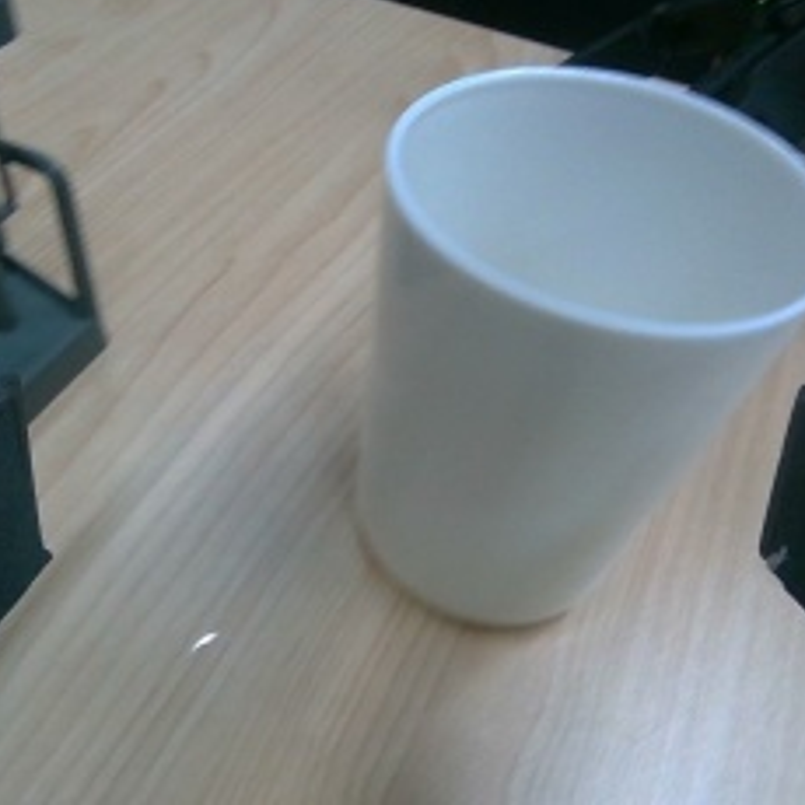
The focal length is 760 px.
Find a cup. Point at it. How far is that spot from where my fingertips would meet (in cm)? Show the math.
Where the fingertips would meet: pixel (393, 436), depth ~ 11.4 cm
Cup: pixel (586, 348), depth ~ 10.6 cm
Ahead = object depth - fingertip depth = 10.6 - 11.4 = -0.8 cm
Right of the fingertips ~ 2.6 cm
Down from the fingertips ~ -1.3 cm
Straight-line distance = sqrt(ahead**2 + right**2 + down**2) = sqrt((-0.8)**2 + 2.6**2 + (-1.3)**2) = 3.0 cm
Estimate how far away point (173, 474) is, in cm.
20.2
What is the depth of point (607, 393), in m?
0.112
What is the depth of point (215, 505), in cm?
19.7
